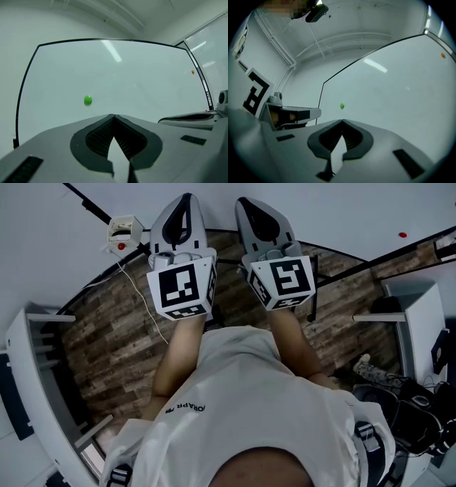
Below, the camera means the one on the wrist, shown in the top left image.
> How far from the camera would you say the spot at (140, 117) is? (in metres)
0.287 m
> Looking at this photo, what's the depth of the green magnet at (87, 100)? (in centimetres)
28.2 cm
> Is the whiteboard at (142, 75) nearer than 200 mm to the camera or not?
No
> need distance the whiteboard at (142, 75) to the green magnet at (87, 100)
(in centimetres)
26.7 cm
